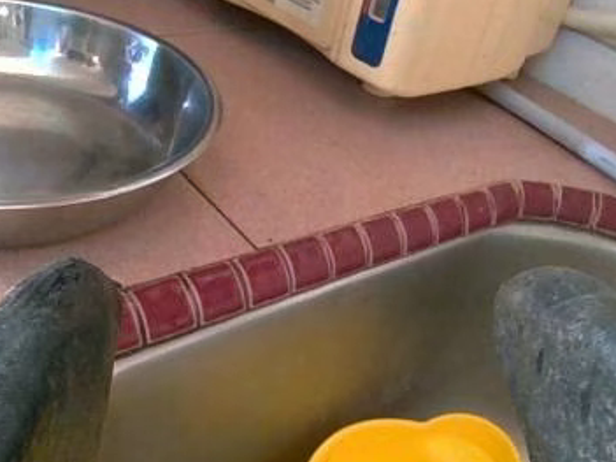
Operator: ok so the point at column 21, row 62 and the point at column 272, row 14, which one is further away from the camera in this shot
Tell me briefly.
Robot: I'd go with the point at column 272, row 14.
Operator: How far does the camera sit from the point at column 425, row 422? Report lengths in centimeters. A rough figure will do. Tell me briefly.
Robot: Looks like 33 cm.
Operator: How far off is the point at column 455, row 146 from the point at column 425, row 422? Report lengths in centimeters. A rough figure will do. Tell me briefly.
Robot: Estimated: 13 cm.
Operator: Estimate the distance from the camera to the point at column 455, row 146. Report lengths in centimeters. A rough figure will do. Tell me briefly.
Robot: It's 35 cm away.
Operator: Which is nearer to us in this shot, the point at column 237, row 271 or the point at column 276, row 153? Tell me briefly.
Robot: That's the point at column 237, row 271.
Operator: Tell me how far into the scene the point at column 511, row 53 sits, measured from the camera. Report lengths in centimeters. A rough figure will do. Answer in a sentence.
Robot: The camera is 37 cm from the point at column 511, row 53.
Operator: How far are the point at column 237, row 271 and the point at column 511, row 53 from each other? Report lengths in centimeters. A rough figure will do. Tell me briefly.
Robot: It's about 21 cm.
